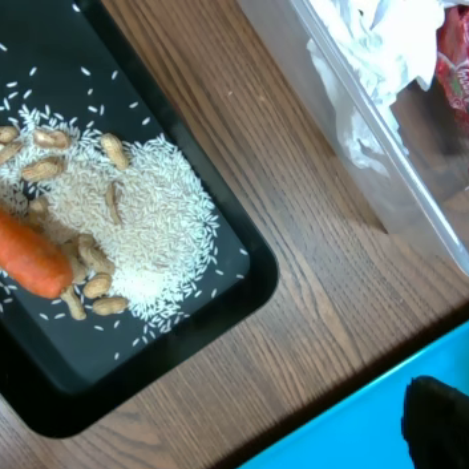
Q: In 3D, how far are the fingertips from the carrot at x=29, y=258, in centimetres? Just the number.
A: 19.8
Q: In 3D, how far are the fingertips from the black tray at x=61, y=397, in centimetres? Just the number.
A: 24.5
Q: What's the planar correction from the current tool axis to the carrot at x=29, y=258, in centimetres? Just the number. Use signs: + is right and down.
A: (-10.4, 5.3)
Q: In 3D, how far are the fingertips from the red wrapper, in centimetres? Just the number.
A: 25.9
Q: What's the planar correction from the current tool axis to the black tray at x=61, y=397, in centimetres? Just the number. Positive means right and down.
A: (-9.9, 16.2)
